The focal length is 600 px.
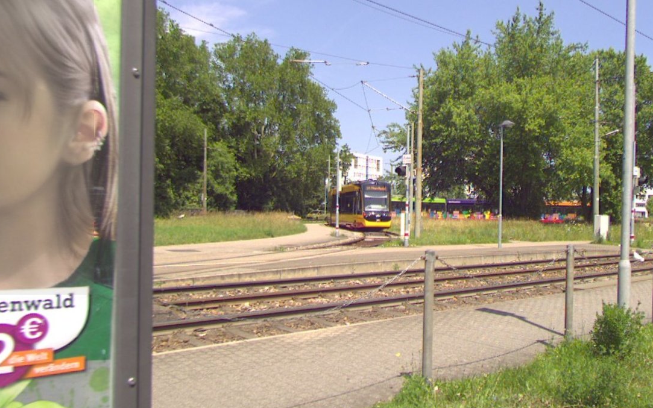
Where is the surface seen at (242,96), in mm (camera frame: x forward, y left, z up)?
(80358, 10995, 13648)

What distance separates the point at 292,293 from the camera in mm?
10426

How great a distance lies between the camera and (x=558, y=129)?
51.7 metres

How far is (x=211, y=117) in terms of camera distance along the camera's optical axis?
79.3 m

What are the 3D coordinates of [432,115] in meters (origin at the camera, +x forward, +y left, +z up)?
(59.20, -10.53, 8.46)

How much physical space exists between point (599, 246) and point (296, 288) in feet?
50.7

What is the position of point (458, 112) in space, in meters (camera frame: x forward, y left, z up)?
(54.98, -12.30, 8.07)

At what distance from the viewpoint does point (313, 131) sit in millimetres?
78001

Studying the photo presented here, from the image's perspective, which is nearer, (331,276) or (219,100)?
(331,276)

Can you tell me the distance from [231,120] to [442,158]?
92.2 ft

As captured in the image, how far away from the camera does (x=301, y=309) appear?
8.66 meters

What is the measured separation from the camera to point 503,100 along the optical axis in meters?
54.1

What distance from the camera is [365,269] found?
14301 mm

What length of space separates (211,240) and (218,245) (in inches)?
86.2

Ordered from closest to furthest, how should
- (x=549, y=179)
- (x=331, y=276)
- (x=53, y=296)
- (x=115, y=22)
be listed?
(x=115, y=22) < (x=53, y=296) < (x=331, y=276) < (x=549, y=179)

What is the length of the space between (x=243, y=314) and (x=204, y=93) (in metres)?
69.1

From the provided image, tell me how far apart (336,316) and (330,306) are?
0.80 feet

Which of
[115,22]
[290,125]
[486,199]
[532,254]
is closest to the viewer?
[115,22]

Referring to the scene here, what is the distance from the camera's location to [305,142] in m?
79.6

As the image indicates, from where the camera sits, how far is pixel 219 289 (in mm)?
11152

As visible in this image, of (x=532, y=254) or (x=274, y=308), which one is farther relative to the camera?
(x=532, y=254)

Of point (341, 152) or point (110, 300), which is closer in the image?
point (110, 300)

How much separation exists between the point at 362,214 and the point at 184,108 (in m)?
40.8
